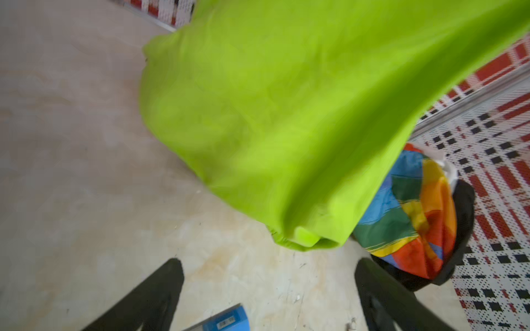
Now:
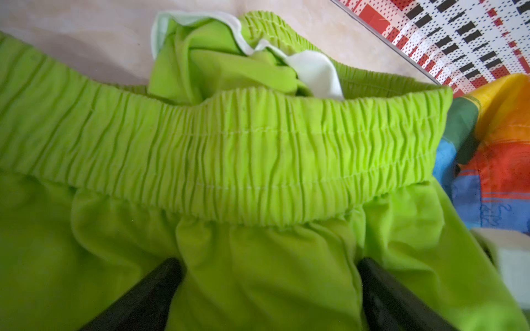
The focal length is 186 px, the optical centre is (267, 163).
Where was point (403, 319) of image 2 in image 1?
on the gripper
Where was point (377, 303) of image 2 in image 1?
on the gripper
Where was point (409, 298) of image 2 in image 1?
on the gripper
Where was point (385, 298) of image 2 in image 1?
on the gripper
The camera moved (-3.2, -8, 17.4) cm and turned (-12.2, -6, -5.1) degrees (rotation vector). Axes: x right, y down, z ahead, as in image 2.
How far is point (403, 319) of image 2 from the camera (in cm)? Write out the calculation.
Same point in image 1: it moves with the camera, so can't triangulate
Depth by eye ≈ 6.3 cm
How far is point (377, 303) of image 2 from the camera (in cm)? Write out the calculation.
Same point in image 1: it moves with the camera, so can't triangulate
Depth by eye ≈ 7.8 cm
